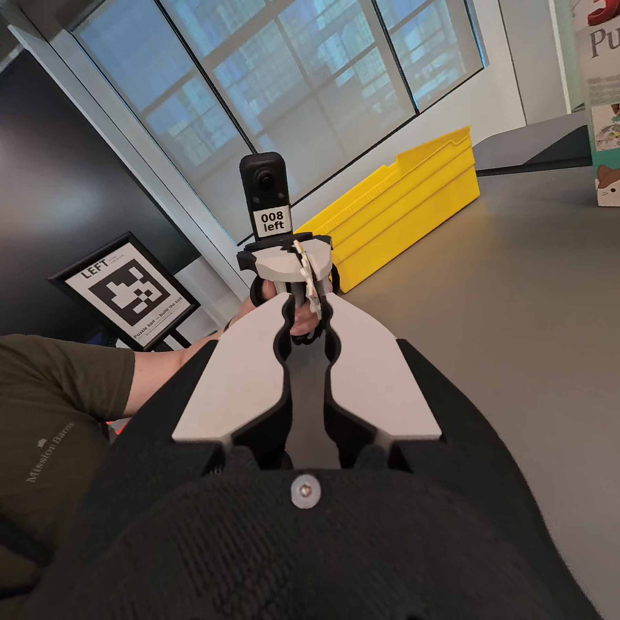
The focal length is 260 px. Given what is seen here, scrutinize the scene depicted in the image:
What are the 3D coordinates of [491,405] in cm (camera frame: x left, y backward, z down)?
(-12.0, -17.1, 6.3)

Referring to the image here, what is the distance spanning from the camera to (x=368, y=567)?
1.62 inches

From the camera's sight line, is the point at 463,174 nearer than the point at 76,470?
No

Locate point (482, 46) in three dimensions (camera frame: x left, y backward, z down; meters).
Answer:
(-1.582, -2.379, -2.412)

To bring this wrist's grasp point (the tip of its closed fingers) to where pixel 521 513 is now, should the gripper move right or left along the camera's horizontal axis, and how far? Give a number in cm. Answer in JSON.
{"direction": "right", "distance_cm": 4.2}

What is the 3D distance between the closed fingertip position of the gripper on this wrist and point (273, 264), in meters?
0.055

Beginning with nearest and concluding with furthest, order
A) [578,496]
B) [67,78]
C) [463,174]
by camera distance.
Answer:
[578,496], [463,174], [67,78]

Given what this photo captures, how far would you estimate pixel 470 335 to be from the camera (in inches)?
8.78

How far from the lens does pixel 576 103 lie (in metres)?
2.353

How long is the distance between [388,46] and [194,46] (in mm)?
1712

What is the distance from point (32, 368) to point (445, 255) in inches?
21.90

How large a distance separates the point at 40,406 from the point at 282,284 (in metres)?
0.359

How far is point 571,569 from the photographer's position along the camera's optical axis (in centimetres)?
10.7

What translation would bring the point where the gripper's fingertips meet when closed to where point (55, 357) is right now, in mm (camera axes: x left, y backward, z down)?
(345, -209, 72)

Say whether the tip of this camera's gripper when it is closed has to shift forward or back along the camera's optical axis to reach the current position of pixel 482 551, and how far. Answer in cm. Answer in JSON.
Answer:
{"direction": "back", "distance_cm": 10.2}

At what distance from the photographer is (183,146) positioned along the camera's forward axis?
2.481m

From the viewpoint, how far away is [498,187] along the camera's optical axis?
406 mm

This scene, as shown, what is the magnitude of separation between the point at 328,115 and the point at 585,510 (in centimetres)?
311.0

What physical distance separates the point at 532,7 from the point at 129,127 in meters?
3.505

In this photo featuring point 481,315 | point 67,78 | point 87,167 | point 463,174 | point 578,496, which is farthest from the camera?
point 67,78

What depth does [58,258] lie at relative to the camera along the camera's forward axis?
127.6 centimetres

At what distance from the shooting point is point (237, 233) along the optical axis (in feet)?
9.239

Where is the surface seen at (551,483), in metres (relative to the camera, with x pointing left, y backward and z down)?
(-0.120, -0.129, 0.086)

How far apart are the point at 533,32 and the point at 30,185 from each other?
12.228ft

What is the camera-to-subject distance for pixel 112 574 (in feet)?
0.133

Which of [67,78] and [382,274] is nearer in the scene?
[382,274]

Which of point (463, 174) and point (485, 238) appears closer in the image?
point (485, 238)
